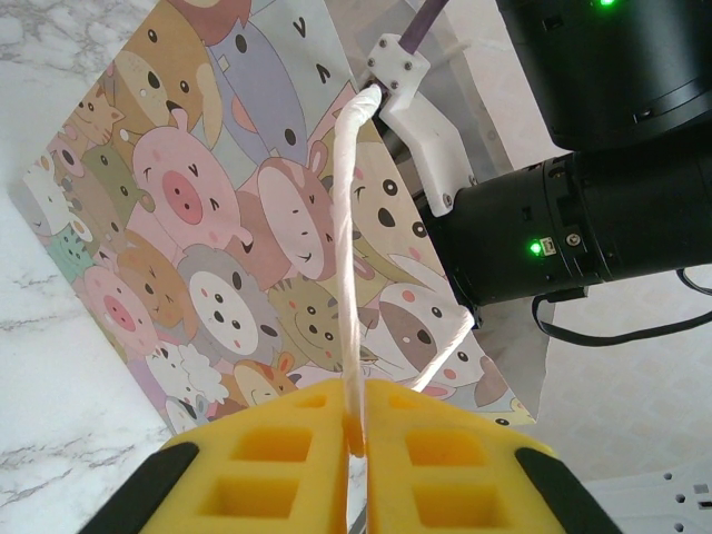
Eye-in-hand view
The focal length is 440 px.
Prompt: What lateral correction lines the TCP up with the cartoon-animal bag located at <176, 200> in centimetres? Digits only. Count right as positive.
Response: -8.4

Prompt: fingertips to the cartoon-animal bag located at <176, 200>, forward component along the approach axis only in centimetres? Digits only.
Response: 11.6

